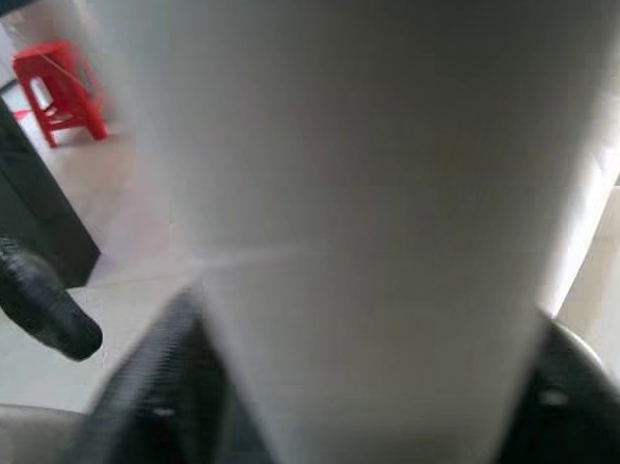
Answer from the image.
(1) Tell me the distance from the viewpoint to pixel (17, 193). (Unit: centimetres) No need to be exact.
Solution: roughly 86 centimetres
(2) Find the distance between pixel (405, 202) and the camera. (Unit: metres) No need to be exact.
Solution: roughly 0.05 metres
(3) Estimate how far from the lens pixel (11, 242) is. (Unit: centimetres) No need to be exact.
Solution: roughly 18 centimetres
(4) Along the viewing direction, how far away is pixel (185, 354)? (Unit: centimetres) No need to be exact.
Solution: roughly 6 centimetres
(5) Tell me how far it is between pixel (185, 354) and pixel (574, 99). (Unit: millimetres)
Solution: roughly 60 millimetres
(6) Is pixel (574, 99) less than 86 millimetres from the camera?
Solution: yes
